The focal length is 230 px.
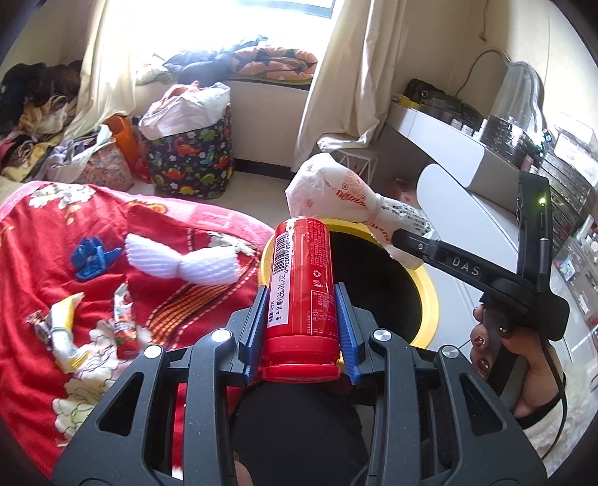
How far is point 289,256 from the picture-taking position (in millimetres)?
116

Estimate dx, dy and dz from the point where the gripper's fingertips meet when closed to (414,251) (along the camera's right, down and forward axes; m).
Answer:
(0.101, -0.023, 0.051)

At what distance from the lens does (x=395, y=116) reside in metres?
1.027

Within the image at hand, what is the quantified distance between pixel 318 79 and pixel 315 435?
4.326ft

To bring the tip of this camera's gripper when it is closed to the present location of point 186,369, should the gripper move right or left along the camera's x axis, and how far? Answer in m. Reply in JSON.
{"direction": "left", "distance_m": 0.038}

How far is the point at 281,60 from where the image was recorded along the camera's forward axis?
1.077m

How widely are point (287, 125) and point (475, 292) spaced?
132.2 centimetres

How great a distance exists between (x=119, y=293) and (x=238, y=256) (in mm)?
176

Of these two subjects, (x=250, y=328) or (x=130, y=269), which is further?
(x=130, y=269)

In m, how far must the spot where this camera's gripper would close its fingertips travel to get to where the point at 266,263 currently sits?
0.159

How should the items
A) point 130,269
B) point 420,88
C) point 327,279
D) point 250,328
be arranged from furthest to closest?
1. point 420,88
2. point 130,269
3. point 327,279
4. point 250,328

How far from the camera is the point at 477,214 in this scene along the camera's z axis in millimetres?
463

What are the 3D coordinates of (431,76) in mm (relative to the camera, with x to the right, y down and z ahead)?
(857, -1038, 1019)

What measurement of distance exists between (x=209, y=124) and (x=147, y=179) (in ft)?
2.167

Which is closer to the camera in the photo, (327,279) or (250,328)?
(250,328)

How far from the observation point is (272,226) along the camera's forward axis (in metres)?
1.192

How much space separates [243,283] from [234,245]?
0.216 feet

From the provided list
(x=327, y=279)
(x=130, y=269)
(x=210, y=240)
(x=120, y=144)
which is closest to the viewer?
(x=327, y=279)

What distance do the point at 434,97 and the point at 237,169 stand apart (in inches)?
53.15

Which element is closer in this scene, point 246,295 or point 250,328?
point 250,328

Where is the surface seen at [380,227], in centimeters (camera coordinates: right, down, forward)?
(7.9, -1.0, 21.3)

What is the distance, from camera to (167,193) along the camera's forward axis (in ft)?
3.837

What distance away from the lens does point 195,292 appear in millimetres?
250

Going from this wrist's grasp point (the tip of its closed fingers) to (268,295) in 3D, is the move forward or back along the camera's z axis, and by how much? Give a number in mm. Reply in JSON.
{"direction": "back", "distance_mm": 20}

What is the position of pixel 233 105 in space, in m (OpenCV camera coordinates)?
(-0.404, -0.826, 1.227)

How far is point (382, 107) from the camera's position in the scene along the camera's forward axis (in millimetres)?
1058

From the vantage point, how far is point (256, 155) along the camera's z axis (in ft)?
4.811
